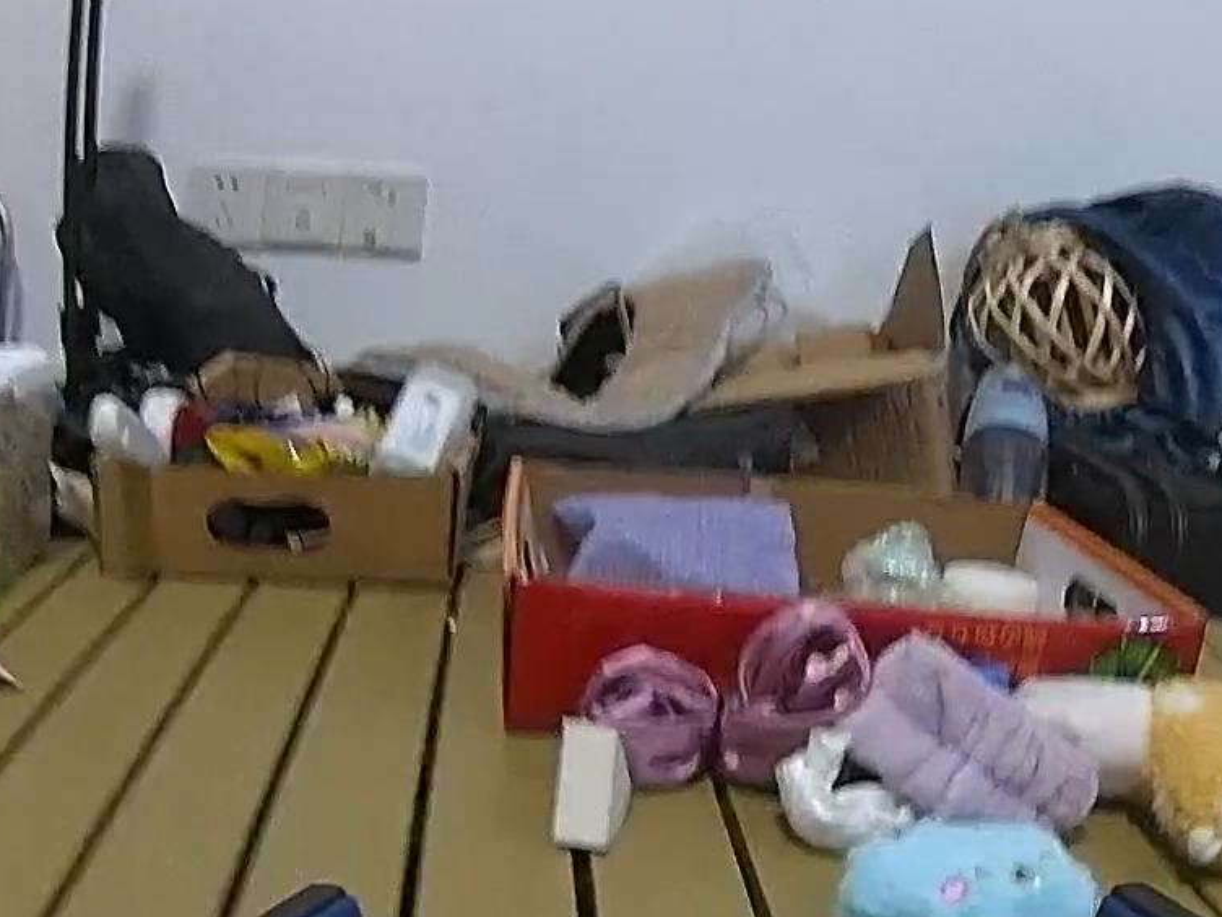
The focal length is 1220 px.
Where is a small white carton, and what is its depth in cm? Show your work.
Position in the image: (593, 786)
Edge pixels: (587, 852), (598, 724)
Apparent span = sqrt((598 - 587)^2 + (852 - 724)^2) = 128 px
Physical span ≈ 4.5 cm
Distance from the camera = focal length * physical span / apparent span = 1220 * 4.5 / 128 = 42.9 cm
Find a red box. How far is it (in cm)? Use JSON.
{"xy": [684, 621], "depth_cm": 49.4}
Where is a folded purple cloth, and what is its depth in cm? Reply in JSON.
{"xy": [683, 542], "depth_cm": 66.9}
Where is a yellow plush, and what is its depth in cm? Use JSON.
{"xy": [1219, 777], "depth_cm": 43.9}
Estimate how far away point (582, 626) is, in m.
0.490
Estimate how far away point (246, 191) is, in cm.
112.1
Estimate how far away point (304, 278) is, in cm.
115.9
